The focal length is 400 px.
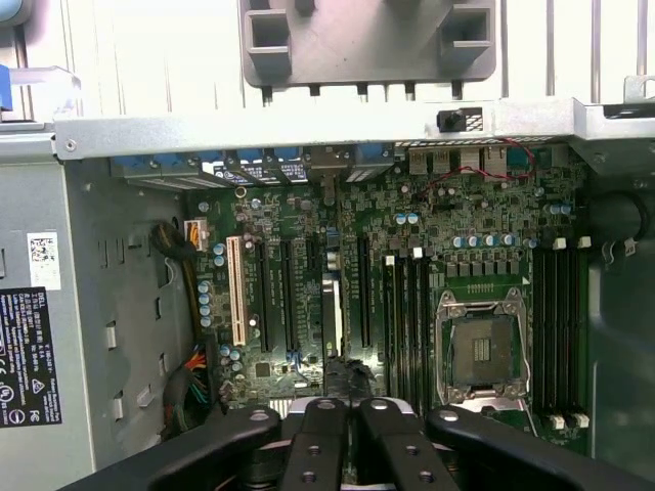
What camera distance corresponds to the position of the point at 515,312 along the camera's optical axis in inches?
12.90

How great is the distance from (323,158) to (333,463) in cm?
16.0

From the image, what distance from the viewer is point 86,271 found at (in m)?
0.188

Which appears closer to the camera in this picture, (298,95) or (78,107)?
(78,107)

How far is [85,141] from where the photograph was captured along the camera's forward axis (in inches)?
6.66

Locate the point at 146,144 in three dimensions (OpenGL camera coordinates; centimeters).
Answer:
(-7.6, 4.5, -17.0)

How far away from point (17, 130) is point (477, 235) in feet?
0.989

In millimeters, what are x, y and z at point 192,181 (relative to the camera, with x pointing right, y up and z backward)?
(-82, 42, -247)

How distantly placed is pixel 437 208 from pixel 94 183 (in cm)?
23.7

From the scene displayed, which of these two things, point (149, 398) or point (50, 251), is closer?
point (50, 251)

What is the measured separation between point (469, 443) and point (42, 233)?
187 millimetres

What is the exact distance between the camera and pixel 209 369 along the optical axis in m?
0.308

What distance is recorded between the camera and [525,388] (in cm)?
33.4

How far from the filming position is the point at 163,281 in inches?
10.96

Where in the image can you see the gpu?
(333, 308)

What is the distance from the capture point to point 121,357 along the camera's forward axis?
0.217 meters

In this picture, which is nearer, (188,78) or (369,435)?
(369,435)

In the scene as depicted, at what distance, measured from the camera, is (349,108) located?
170 millimetres
